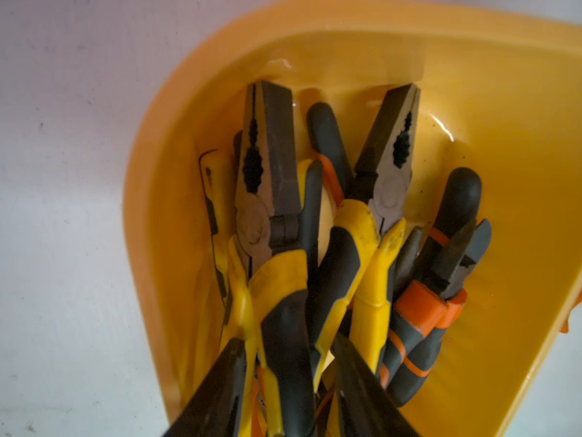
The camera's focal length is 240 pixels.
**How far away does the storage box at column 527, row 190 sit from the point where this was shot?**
Roughly 113 mm.

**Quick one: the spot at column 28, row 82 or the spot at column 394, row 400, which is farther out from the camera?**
The spot at column 394, row 400.

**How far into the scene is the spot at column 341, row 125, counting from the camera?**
Roughly 119 mm.

